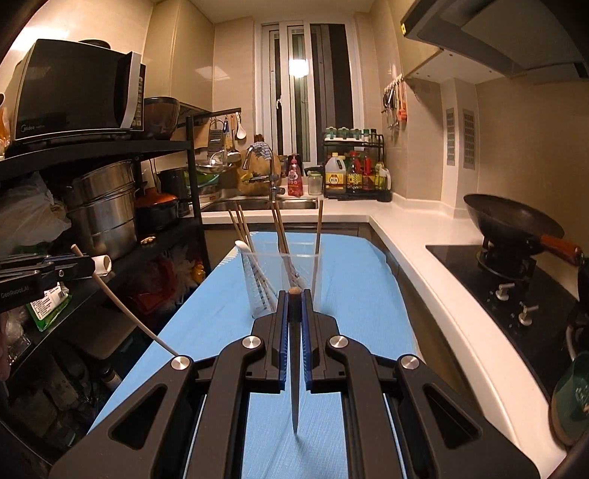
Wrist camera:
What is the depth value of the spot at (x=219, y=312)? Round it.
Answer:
Around 47 cm
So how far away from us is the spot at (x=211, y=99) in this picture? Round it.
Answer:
Around 137 cm
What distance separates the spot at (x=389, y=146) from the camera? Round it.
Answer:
Around 125 cm
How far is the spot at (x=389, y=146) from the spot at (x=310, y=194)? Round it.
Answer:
Around 61 cm
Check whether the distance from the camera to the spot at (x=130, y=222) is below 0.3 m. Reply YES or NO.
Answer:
NO
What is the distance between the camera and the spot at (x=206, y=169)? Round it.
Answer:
Around 131 cm
